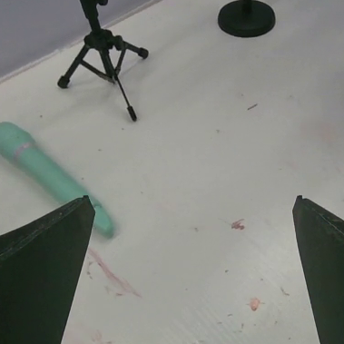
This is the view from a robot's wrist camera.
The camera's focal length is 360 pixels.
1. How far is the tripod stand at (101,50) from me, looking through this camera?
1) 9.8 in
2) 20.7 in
2
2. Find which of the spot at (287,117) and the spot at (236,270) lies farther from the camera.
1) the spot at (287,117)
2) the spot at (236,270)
1
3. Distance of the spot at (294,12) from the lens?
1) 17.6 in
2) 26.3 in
2
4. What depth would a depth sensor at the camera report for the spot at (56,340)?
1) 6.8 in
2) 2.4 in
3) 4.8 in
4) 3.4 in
3
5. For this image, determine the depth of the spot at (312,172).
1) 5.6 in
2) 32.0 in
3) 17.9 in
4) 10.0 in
3
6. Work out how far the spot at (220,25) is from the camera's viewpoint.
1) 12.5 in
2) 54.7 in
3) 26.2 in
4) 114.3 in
3
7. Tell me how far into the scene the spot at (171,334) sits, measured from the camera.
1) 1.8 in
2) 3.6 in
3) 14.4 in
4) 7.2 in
3
